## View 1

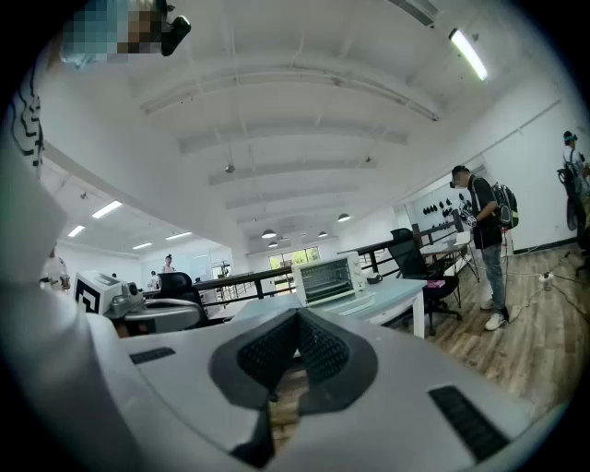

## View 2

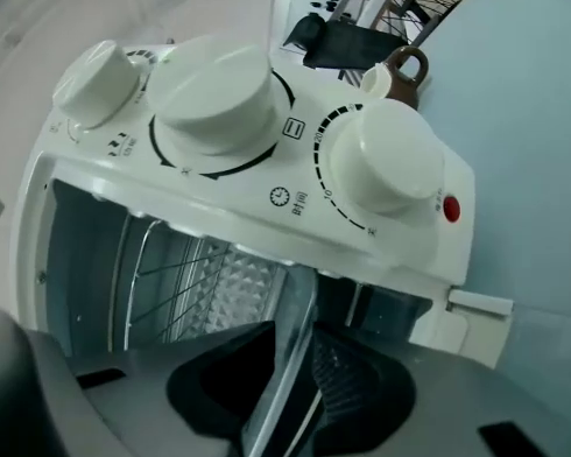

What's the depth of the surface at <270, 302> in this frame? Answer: 0.29 meters.
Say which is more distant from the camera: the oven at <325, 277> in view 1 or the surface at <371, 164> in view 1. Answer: The surface at <371, 164> in view 1.
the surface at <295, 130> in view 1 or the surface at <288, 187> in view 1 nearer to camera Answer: The surface at <295, 130> in view 1.
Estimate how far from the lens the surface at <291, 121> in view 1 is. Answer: 2.30 meters.
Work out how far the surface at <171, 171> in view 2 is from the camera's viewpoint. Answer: 0.05 meters.
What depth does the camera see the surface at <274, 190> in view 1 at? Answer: 4.55 meters.
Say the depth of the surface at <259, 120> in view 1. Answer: 2.12 meters.
